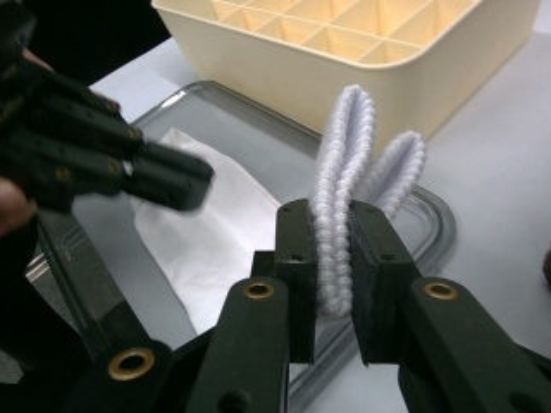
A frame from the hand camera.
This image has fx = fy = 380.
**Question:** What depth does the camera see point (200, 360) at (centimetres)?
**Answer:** Point (200, 360) sits about 6.5 cm away.

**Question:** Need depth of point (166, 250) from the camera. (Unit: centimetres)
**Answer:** Somewhere near 25.5 cm.

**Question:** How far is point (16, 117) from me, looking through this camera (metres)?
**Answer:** 0.185 m.

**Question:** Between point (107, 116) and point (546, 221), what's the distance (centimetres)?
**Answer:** About 24.4 cm, straight-line.

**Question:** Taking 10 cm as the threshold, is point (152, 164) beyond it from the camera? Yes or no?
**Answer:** Yes

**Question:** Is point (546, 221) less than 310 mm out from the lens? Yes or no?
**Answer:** Yes

